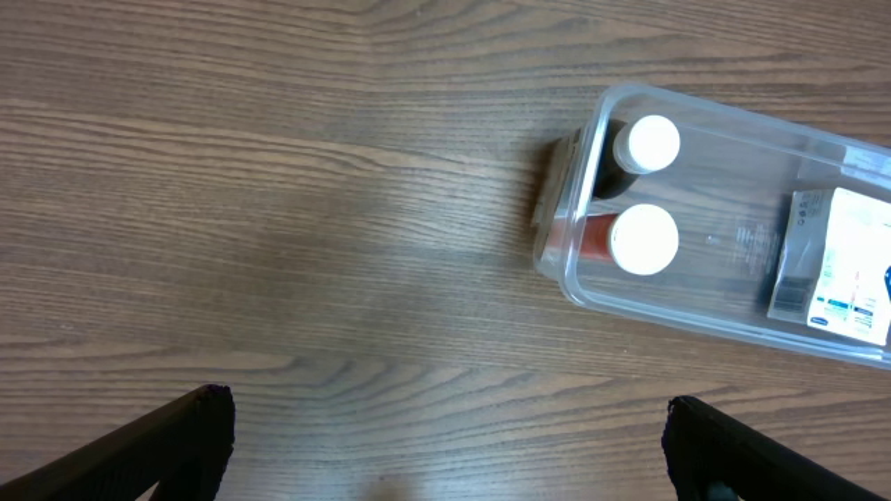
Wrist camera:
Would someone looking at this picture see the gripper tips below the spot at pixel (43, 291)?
Yes.

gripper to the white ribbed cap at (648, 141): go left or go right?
Right, no doubt.

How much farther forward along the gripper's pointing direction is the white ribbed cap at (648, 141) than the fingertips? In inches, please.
Still 6.7in.

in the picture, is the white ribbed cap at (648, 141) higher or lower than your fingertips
The white ribbed cap at (648, 141) is higher in the picture.

